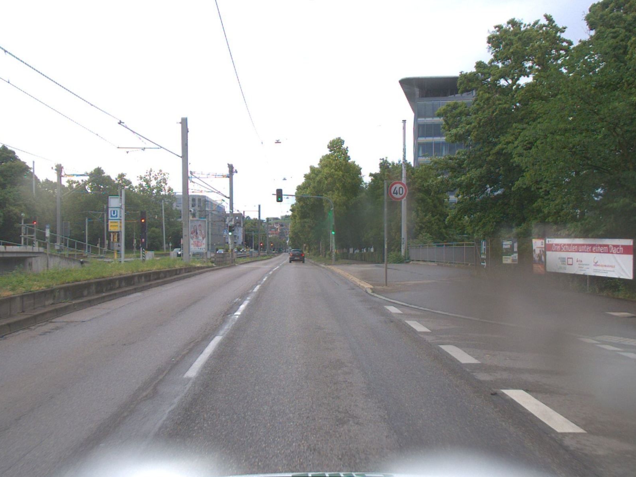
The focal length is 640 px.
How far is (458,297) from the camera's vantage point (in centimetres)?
1704

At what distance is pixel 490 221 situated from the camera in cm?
2503

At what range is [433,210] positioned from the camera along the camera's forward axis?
5541 centimetres

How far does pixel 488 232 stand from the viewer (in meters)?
25.0

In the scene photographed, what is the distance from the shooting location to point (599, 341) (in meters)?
10.7

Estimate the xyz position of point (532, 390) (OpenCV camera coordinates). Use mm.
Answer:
(2246, 1523, 6770)

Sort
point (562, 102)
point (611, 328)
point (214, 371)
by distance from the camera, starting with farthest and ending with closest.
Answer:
point (562, 102) > point (611, 328) > point (214, 371)

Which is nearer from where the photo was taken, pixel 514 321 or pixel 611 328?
pixel 611 328

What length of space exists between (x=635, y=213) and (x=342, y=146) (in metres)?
45.5

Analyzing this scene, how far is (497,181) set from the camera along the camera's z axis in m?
26.3

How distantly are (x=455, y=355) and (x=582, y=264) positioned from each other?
11.8m

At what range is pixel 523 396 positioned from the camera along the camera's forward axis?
6513 millimetres

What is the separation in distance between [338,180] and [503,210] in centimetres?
3493

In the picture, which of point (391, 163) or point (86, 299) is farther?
point (391, 163)

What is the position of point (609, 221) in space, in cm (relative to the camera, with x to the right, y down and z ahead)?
(801, -46, 1776)

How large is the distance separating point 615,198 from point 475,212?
381 inches

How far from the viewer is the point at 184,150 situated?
32479 millimetres

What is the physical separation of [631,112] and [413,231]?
34.6m

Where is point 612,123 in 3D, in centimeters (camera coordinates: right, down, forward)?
(763, -284, 1673)

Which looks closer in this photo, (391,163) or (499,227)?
(499,227)

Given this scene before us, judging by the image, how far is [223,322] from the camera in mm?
11784

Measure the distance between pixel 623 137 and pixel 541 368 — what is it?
34.8 feet

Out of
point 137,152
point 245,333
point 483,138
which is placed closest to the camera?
point 245,333
